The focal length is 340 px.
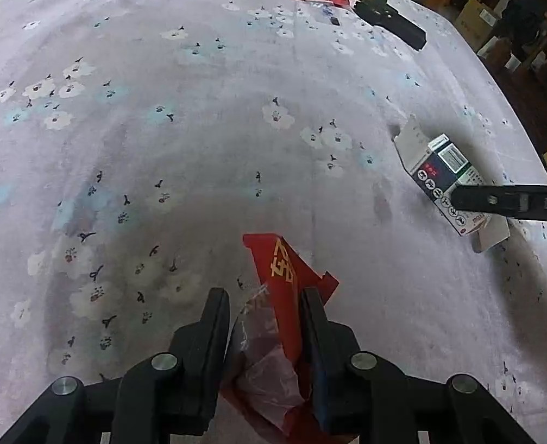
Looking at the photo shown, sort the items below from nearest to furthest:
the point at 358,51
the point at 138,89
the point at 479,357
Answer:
the point at 479,357 → the point at 138,89 → the point at 358,51

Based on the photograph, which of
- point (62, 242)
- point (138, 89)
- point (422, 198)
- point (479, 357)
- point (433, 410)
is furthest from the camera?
point (422, 198)

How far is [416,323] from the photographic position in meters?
0.20

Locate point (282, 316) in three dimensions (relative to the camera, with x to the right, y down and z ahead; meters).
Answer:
(0.003, 0.028, 0.096)

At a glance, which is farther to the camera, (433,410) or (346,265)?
(346,265)

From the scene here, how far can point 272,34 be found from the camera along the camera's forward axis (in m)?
0.31

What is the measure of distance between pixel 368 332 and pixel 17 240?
214 mm

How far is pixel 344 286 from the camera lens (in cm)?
19.5

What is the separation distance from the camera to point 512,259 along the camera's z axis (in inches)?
9.83

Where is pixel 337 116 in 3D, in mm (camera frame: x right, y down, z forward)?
(55, -89, 270)

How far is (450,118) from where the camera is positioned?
1.080ft

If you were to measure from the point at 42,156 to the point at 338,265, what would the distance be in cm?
20.6

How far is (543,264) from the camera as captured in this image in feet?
0.85

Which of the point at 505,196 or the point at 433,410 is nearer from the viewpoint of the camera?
the point at 433,410

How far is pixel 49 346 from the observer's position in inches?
5.26

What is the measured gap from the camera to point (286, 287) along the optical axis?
106 millimetres

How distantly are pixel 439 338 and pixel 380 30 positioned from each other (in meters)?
0.41

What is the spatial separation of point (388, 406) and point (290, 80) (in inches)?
10.73

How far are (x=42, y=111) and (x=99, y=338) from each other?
17.3 centimetres

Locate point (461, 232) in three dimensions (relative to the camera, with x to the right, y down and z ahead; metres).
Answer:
(0.153, 0.009, 0.241)

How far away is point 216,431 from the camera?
0.14 m

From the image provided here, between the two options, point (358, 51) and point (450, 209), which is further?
point (358, 51)

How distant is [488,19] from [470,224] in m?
3.44
